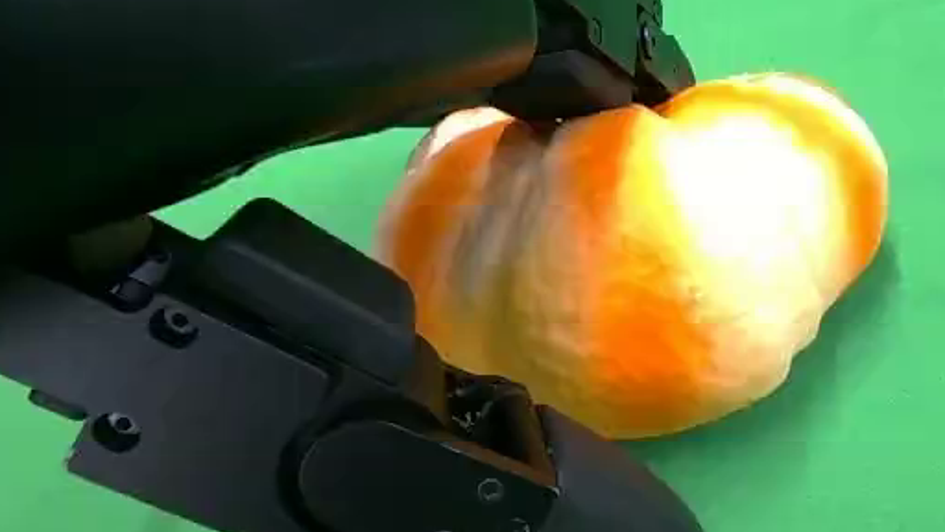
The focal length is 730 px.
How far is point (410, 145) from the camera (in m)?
0.243
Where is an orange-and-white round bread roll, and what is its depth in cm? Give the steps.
Location: (641, 263)
Endpoints: (618, 109), (661, 435)
Apparent size = sqrt((661 - 618)**2 + (435 - 109)**2) = 329 px
Physical size ~ 5.7 cm
Depth = focal length * physical size / apparent size = 730 * 5.7 / 329 = 12.6 cm
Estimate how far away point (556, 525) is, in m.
0.088
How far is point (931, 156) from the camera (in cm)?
18.3
